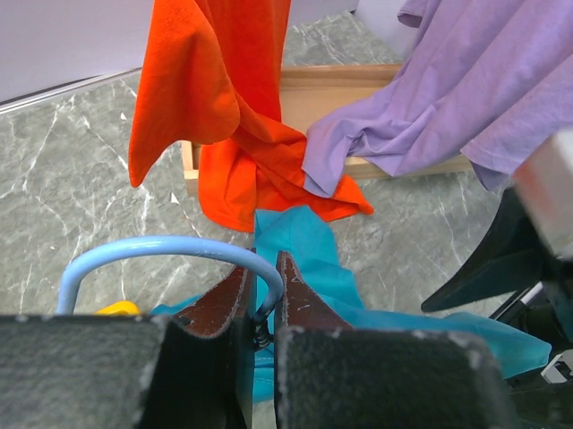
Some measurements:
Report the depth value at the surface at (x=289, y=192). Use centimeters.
around 54.1 cm

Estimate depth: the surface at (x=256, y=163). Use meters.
around 0.504 m

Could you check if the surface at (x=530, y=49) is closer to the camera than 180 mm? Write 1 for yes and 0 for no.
0

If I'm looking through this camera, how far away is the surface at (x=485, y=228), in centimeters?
around 59.8 cm

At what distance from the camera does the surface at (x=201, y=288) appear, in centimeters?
around 48.7 cm

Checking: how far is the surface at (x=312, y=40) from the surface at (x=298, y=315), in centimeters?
around 81.8 cm

